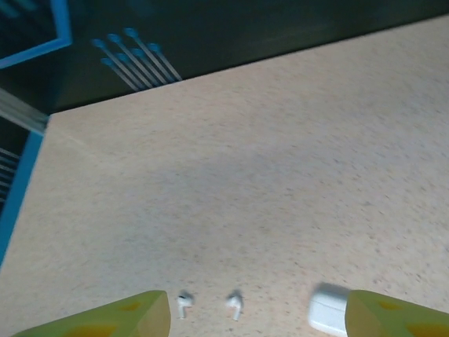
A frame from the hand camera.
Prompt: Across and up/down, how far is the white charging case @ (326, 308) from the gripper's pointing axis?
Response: It's 0.084 metres to the right and 0.205 metres down.

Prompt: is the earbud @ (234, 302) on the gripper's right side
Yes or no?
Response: No

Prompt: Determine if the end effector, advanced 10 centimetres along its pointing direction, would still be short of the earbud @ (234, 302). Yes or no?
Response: Yes

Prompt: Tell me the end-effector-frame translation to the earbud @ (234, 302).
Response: In the gripper's own frame, the offset from the fingertips to the earbud @ (234, 302) is 0.026 metres to the left, 0.238 metres down and 0.231 metres forward.

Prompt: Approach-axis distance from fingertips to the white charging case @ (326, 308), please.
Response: 0.190 metres along the approach axis.

